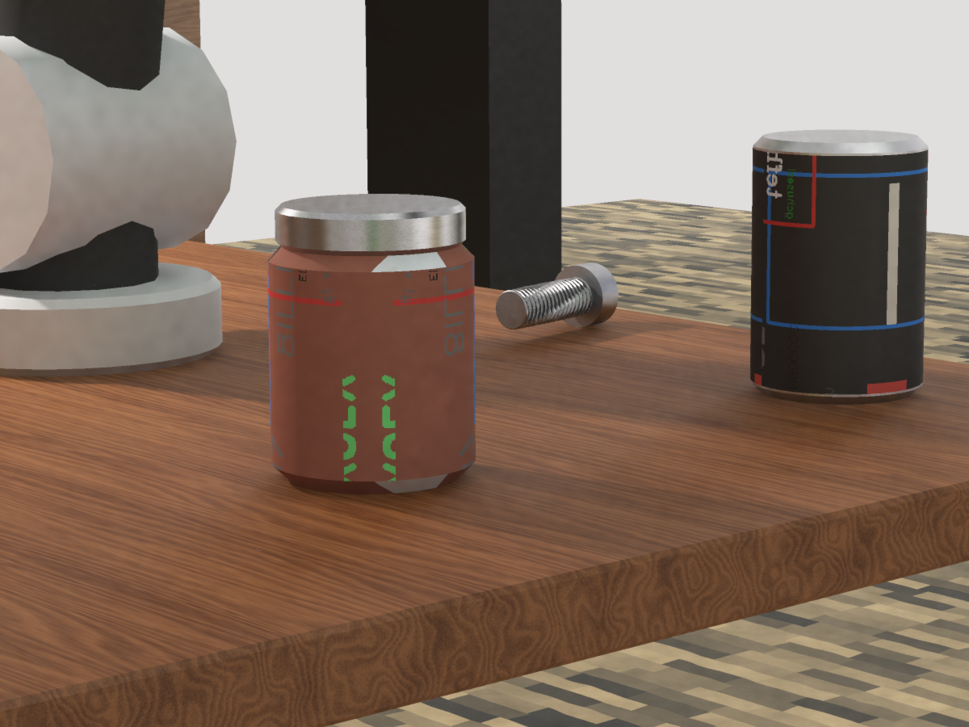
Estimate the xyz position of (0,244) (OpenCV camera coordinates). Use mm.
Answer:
(-218, -54, 1194)

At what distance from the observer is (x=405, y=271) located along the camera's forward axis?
93.6cm

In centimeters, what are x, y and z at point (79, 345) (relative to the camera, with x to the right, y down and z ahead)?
(-18.1, -0.8, 118.9)

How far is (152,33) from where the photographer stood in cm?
121.4

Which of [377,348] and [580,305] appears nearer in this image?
[377,348]

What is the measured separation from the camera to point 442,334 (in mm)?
947

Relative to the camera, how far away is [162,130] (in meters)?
1.219

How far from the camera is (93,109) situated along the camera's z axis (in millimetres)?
1187

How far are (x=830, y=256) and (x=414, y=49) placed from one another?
106.53 inches

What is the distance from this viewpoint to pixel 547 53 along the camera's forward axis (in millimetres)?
3720

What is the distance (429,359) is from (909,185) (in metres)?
0.265

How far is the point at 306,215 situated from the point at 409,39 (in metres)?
2.862

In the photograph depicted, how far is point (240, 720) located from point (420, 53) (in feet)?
10.004

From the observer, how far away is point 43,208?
117.3 cm

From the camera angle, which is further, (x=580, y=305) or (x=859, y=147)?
(x=580, y=305)

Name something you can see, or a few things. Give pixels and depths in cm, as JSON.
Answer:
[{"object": "can", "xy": [838, 266], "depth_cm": 110.3}]

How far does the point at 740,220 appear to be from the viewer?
7.072 meters

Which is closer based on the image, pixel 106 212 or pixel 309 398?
pixel 309 398
